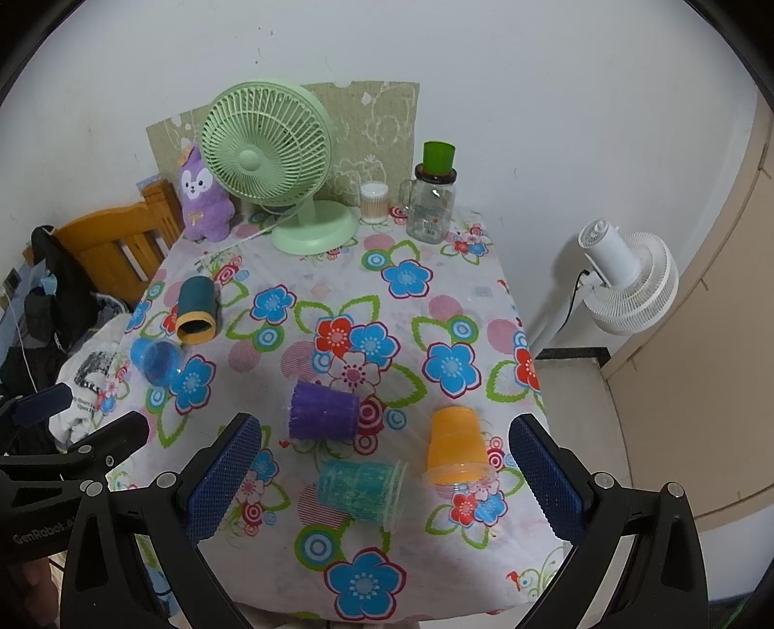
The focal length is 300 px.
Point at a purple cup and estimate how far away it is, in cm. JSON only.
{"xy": [324, 411], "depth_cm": 29.3}
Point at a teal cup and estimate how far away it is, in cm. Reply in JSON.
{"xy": [361, 491], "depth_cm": 24.4}
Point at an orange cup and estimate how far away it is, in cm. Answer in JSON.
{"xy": [455, 448], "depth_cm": 27.2}
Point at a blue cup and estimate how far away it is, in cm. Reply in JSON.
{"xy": [155, 361], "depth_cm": 34.8}
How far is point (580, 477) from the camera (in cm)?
6.6
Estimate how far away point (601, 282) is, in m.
0.584
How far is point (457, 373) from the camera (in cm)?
38.8
